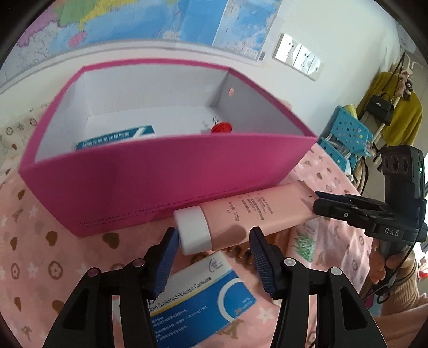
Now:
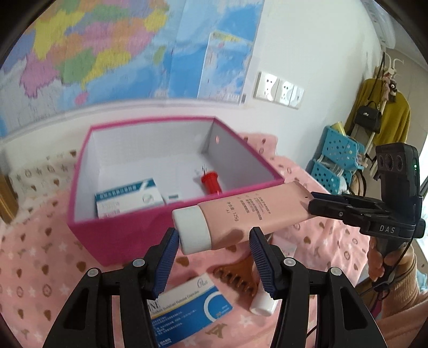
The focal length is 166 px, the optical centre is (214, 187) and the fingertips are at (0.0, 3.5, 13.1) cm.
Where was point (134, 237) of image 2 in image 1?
[118, 186]
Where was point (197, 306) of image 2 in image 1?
[209, 300]
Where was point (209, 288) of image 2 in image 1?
[225, 273]
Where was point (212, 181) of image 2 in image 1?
[225, 132]
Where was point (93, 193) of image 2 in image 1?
[75, 141]
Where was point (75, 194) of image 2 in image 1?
[43, 131]
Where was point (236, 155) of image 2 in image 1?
[254, 107]
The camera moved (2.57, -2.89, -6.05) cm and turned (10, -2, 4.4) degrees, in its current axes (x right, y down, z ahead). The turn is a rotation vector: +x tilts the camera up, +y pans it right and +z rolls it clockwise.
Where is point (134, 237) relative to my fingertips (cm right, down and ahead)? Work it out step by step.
Match in image 1: (118, 186)
Lens distortion: too large to triangulate
Depth ≈ 16.1 cm
Right of the camera ≈ -8.8 cm
Down from the camera ≈ 5.5 cm
Offset = (right, down, depth) − fingertips = (-8.8, 5.5, 16.1) − (0.0, 3.5, 13.1) = (-8.8, 2.0, 3.0) cm
Is that point where the fingertips would close? no
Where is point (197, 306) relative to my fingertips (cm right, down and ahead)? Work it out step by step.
Match in image 1: (209, 300)
Lens distortion: too large to triangulate
Depth ≈ 15.0 cm
Right of the camera ≈ -1.9 cm
Down from the camera ≈ 13.4 cm
Offset = (right, down, depth) − fingertips = (-1.9, 13.4, 15.0) − (0.0, 3.5, 13.1) = (-1.9, 9.9, 1.9) cm
Is that point where the fingertips would close? no
